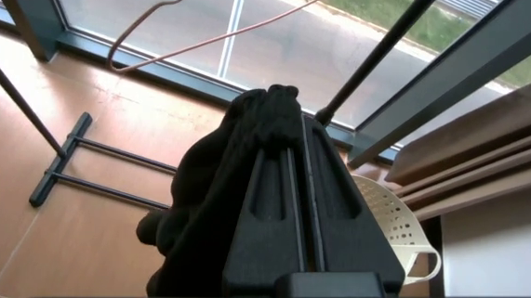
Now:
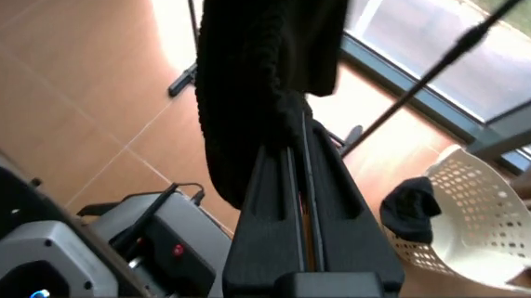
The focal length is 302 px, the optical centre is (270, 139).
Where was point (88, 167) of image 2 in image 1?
out of view
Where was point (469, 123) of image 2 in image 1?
[342, 132]
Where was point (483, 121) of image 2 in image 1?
[353, 128]
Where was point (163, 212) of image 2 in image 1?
out of view
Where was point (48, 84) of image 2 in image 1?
out of view
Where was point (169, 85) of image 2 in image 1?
[30, 196]
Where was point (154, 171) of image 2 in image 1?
out of view
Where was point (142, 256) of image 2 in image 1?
out of view
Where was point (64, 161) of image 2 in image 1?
out of view
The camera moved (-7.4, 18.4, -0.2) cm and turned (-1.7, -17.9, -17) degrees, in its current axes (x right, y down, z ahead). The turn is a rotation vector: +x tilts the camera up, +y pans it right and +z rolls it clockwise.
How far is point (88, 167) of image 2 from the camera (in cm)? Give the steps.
In image 1: out of view, so can't triangulate
Depth ≈ 112.4 cm
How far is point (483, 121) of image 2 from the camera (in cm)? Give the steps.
In image 1: (353, 128)
Lens distortion: small
With the camera's turn undone = (353, 128) rotated by (1.7, 17.9, 17) degrees = (468, 161)
Disparity in y = 161 − 121 = 40 px
Pixels from centre = 161 − 139 = 22 px
Depth = (focal length × move down − pixels from centre × move ahead) ÷ disparity = (302 × 18.4 − 22 × (-0.2)) ÷ 40 = (5556.8 − (-4.4)) ÷ 40 = 5561.2 ÷ 40 = 139.0 cm
